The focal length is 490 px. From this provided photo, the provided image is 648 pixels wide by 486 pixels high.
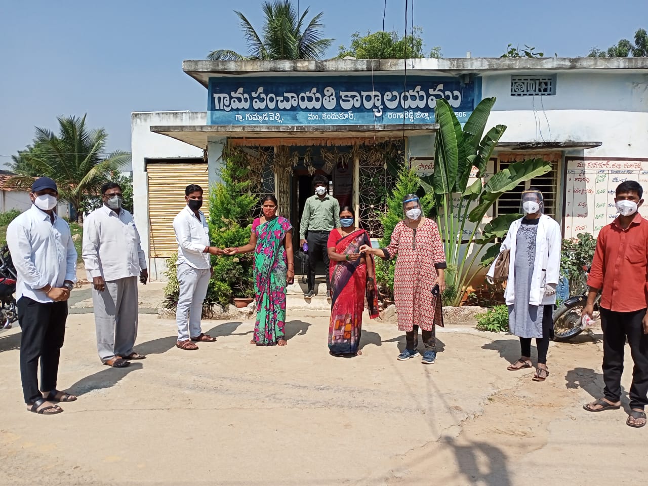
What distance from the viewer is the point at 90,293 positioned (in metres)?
10.2

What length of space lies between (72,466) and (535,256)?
4.29 metres

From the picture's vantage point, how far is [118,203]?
5.10 meters

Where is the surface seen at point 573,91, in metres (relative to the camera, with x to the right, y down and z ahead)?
(4.26, -2.58, 8.40)

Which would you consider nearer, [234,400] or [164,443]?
[164,443]

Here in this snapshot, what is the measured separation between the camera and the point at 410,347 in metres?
5.50

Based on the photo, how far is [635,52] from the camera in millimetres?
30375

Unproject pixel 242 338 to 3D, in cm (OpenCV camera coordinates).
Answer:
(-106, 124, 640)

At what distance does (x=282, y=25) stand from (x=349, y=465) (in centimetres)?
2086

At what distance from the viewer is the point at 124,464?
3189 millimetres

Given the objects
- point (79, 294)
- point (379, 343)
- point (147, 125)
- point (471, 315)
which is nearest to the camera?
point (379, 343)

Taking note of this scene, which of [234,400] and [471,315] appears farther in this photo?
[471,315]

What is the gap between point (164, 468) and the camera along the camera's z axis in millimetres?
3146

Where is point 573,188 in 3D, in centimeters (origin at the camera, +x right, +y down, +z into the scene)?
(423, -93, 836)

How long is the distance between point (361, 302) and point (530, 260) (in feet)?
6.04

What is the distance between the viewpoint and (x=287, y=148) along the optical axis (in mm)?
8633

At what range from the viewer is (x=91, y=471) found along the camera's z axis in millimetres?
3117

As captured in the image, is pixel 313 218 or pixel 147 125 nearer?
pixel 313 218

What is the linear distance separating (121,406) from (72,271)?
125 cm

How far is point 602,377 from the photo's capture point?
197 inches

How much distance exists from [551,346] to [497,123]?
4008 millimetres

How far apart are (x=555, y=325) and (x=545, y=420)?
2.63 m

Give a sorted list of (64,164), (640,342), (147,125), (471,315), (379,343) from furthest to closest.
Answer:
(64,164)
(147,125)
(471,315)
(379,343)
(640,342)
